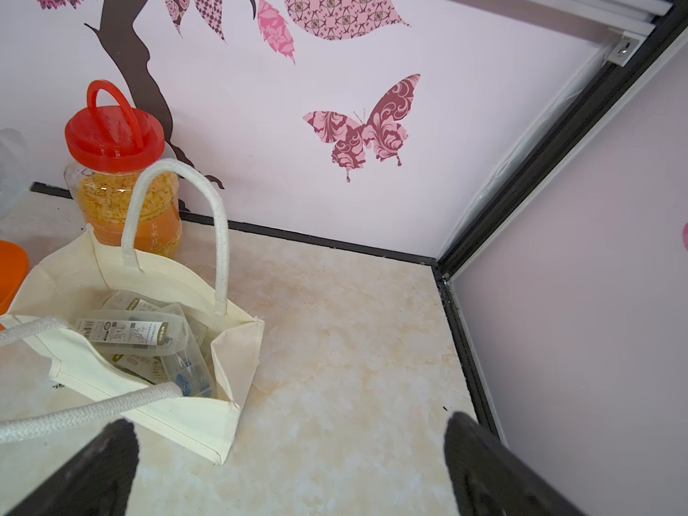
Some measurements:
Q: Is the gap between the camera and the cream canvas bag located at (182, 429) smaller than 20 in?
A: yes
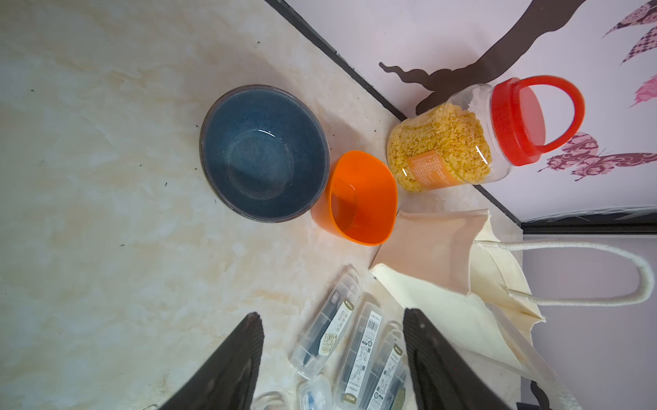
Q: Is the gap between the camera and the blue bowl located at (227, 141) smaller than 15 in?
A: yes
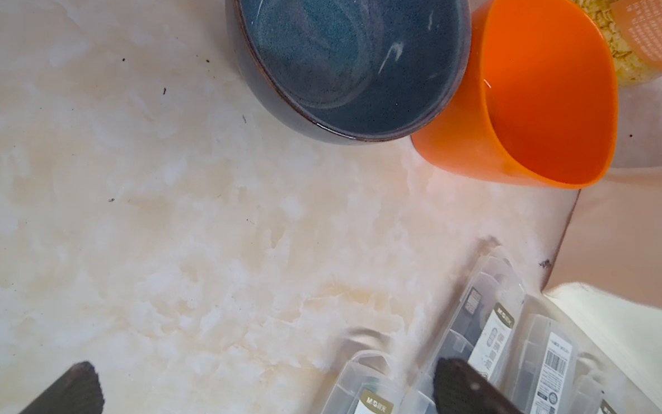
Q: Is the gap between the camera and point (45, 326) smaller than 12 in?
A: yes
